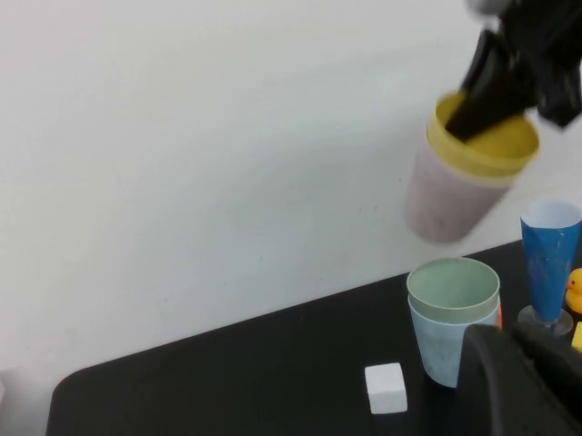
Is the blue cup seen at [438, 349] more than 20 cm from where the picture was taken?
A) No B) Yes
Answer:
B
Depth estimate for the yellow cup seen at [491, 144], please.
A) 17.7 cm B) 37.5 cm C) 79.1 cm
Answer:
B
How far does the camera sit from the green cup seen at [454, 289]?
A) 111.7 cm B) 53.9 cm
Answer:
B
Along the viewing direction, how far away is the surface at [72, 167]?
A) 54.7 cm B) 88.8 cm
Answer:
A
